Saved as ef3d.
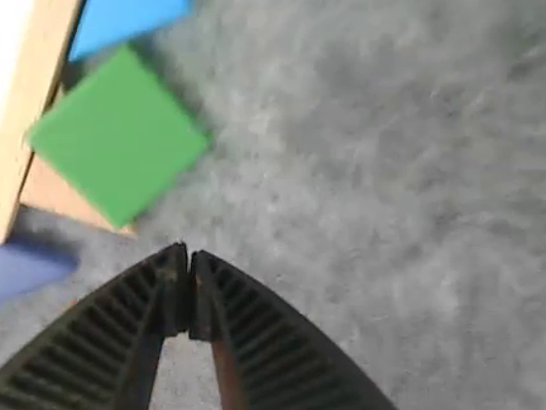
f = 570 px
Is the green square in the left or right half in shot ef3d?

left

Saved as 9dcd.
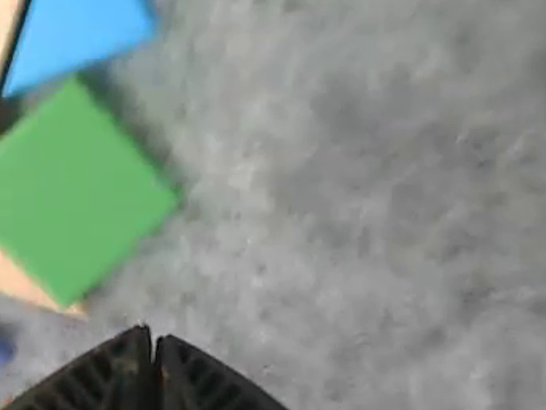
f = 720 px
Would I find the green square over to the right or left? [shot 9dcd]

left

